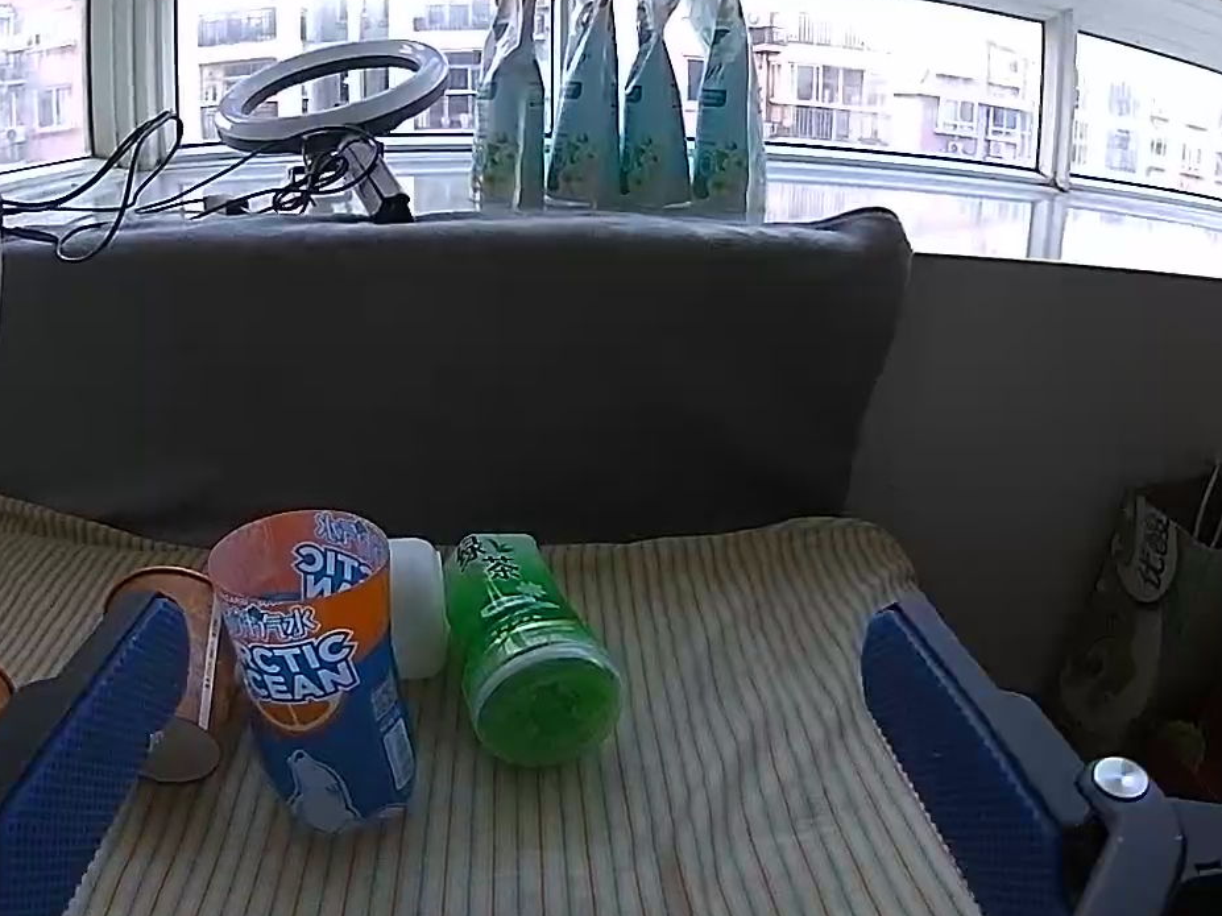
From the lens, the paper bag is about 19 inches away.
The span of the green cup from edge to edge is 2 inches.
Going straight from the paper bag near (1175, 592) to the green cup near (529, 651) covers 22 inches.
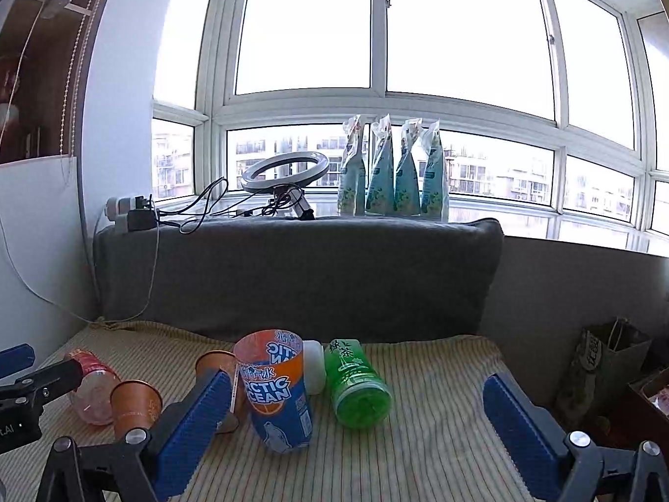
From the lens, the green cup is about 12 inches away.
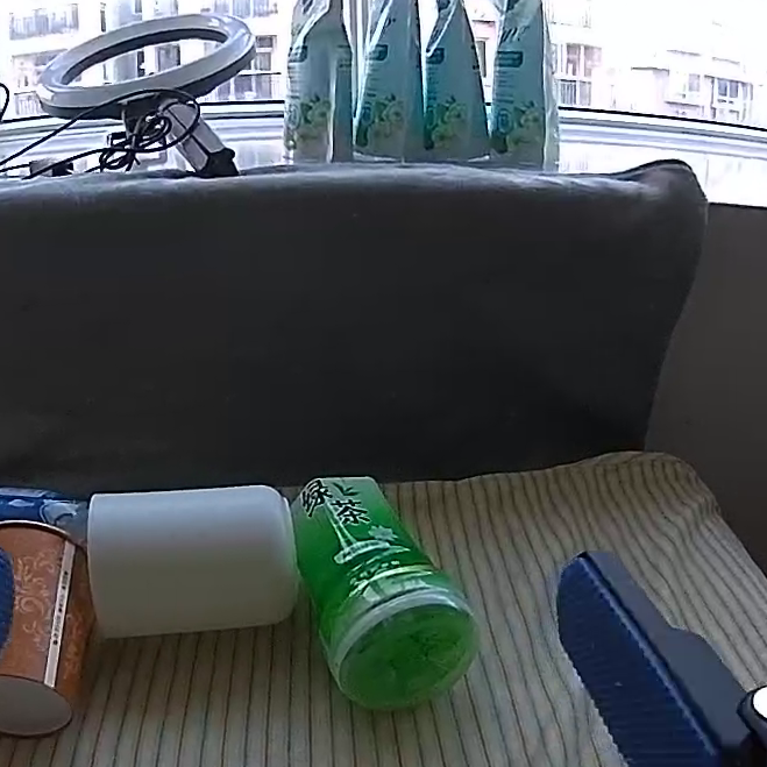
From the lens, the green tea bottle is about 11 inches away.
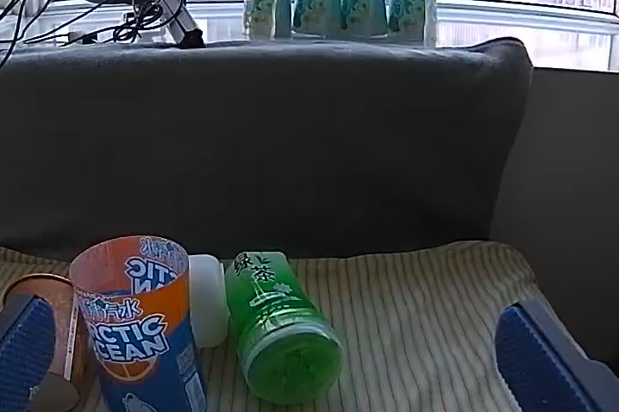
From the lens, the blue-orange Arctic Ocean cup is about 10 inches away.
